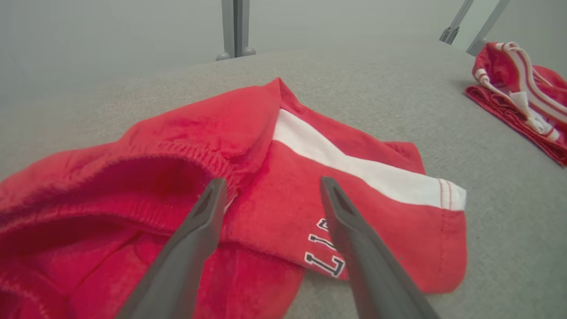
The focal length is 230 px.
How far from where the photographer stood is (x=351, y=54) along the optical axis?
0.377 m

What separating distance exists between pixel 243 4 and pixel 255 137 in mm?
561

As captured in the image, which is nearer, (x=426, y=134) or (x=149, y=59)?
(x=426, y=134)

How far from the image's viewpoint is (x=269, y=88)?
0.197 m

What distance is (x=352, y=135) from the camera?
20.0 cm

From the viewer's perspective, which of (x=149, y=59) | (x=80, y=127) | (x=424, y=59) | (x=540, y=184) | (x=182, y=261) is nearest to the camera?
(x=182, y=261)

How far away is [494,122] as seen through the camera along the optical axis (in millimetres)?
285

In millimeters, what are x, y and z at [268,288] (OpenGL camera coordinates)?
(-7, -65, -115)

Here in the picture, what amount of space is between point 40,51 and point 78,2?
11.9 centimetres

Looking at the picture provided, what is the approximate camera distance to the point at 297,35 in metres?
0.696

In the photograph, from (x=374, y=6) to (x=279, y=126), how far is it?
2.640 ft

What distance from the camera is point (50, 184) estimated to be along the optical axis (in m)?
0.089

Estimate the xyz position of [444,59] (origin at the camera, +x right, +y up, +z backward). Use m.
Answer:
(0.284, 0.176, -0.409)

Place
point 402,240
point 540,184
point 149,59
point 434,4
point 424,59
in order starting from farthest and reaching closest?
point 434,4 → point 149,59 → point 424,59 → point 540,184 → point 402,240

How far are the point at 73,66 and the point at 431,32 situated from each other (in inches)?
48.92

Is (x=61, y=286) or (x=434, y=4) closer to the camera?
(x=61, y=286)

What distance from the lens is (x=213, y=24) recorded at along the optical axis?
551 millimetres

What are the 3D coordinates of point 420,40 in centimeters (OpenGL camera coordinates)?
(28.3, 24.5, -48.1)

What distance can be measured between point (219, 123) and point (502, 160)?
0.938 feet

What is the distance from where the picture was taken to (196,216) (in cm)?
7.7

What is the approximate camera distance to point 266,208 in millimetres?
130

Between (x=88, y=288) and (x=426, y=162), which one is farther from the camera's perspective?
(x=426, y=162)

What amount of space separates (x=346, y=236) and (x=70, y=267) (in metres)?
0.131
